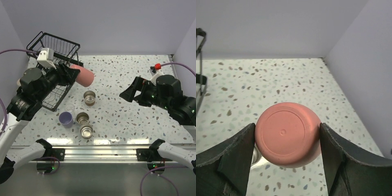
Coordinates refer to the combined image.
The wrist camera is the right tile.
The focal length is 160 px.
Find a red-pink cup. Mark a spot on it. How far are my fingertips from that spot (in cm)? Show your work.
Where the fingertips would meet: pixel (288, 125), depth ~ 14.8 cm
Red-pink cup: pixel (287, 132), depth ~ 13.4 cm
Forward = object depth - fingertip depth = 13.4 - 14.8 = -1.4 cm
Right of the fingertips ~ 0.0 cm
Down from the fingertips ~ 0.3 cm
Straight-line distance = sqrt(forward**2 + right**2 + down**2) = sqrt((-1.4)**2 + 0.0**2 + 0.3**2) = 1.4 cm
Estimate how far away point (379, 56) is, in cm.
77.2
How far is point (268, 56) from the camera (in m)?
0.793
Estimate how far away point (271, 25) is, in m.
0.654
